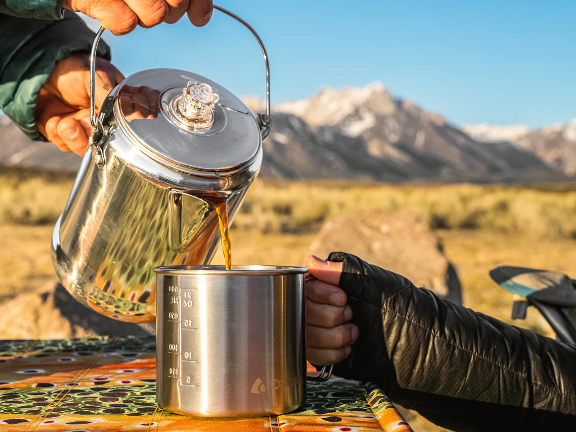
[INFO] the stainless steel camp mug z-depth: 58.8 cm
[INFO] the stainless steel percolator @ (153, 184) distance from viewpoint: 68.9 cm
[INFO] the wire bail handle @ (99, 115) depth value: 75.9 cm
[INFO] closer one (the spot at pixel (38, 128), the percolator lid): the percolator lid
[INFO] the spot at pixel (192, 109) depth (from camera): 70.7 cm
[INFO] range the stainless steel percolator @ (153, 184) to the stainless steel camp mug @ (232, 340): 15.0 cm
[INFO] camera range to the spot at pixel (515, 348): 75.6 cm
